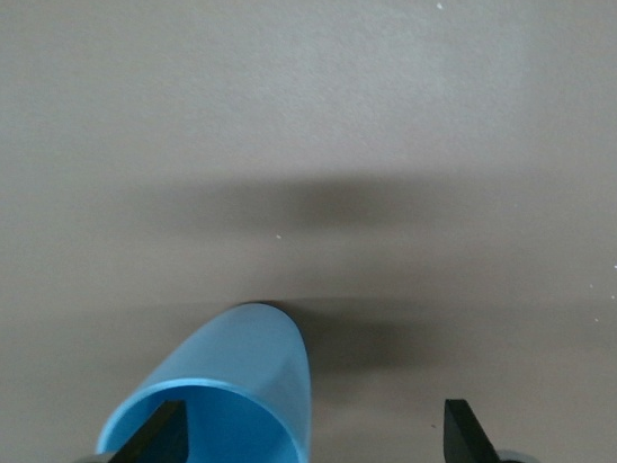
Before grasping the small grey-blue plastic cup at pixel (233, 379), should you move the gripper right? Answer in JSON. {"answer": false}
Which way, up or down in its own camera frame, should the end effector shift to point directly at the small grey-blue plastic cup at pixel (233, 379)? Answer in JSON. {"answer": "up"}
